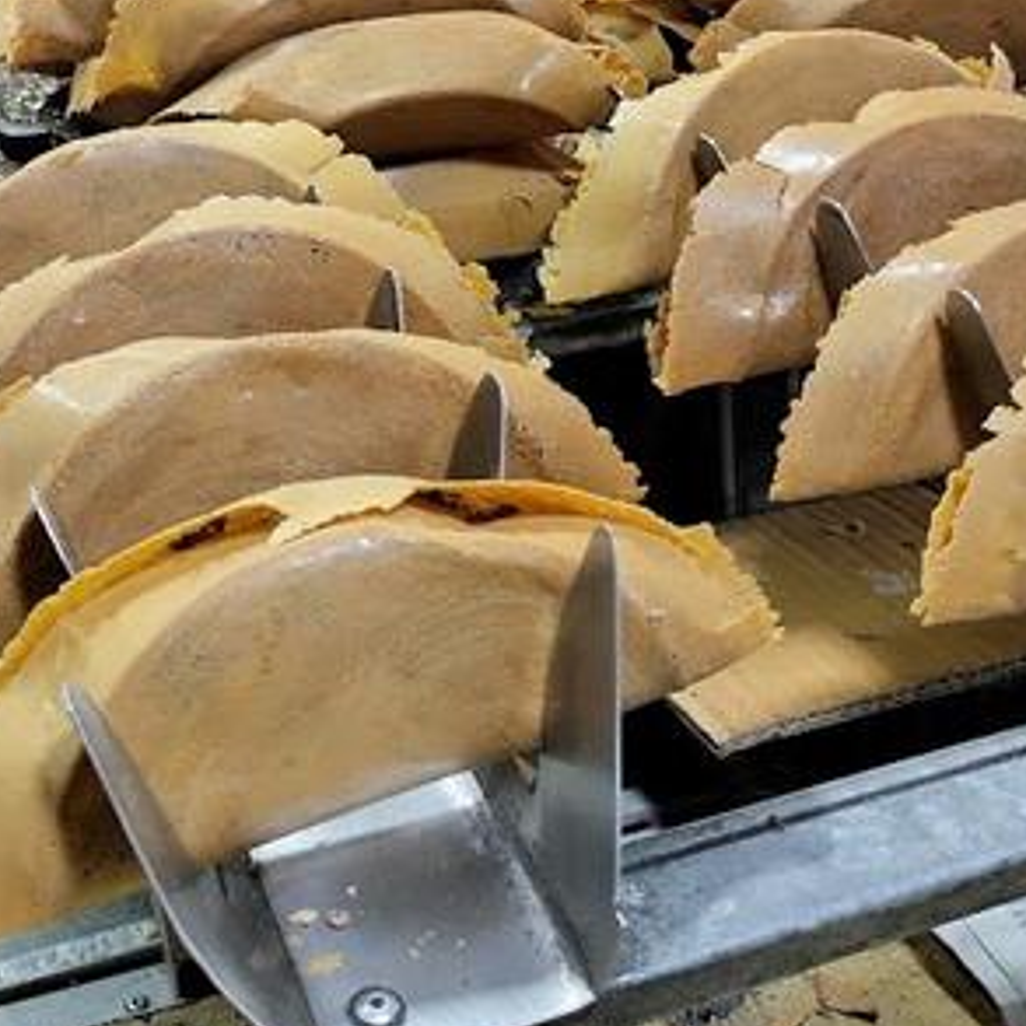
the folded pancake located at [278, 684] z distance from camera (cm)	51.7
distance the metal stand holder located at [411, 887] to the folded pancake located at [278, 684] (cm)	4.9
